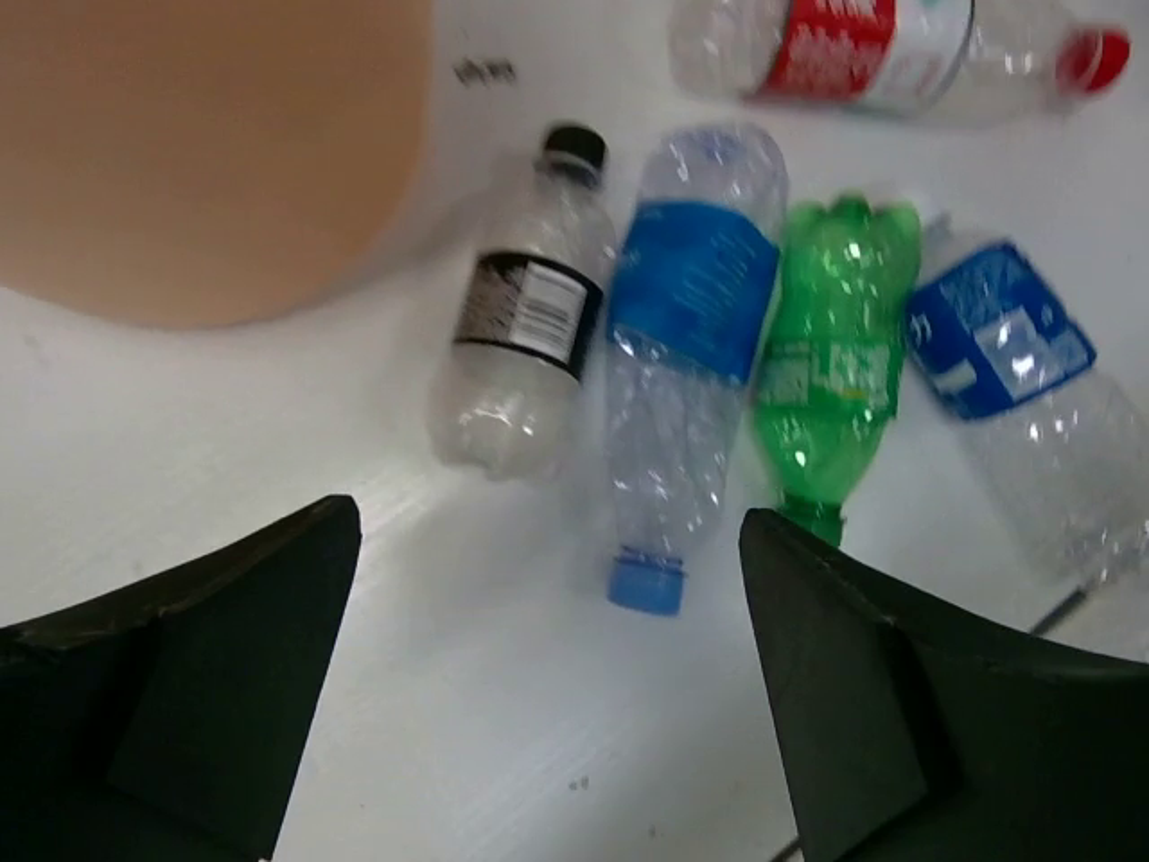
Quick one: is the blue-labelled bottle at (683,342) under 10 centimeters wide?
Yes
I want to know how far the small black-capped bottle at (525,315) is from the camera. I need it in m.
0.267 meters
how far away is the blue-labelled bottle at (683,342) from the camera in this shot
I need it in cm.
29.7 centimeters
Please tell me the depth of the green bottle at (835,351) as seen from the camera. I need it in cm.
30.0 centimeters
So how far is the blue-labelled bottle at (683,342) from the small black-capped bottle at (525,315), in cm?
7.1 centimeters
